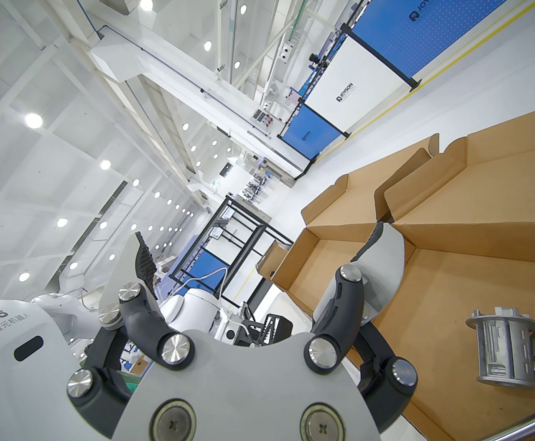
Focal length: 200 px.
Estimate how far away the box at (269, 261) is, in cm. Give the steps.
Physical span ≈ 29.1 cm
Edges: (261, 275), (281, 243)
Span in pixels = √((281 - 261)² + (275 - 243)²) = 38 px
Distance from the camera = focal length · physical span / span in pixels = 200 · 29.1 / 38 = 153.2 cm
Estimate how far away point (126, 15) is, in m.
2.222
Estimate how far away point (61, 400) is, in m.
0.292
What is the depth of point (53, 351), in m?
0.342
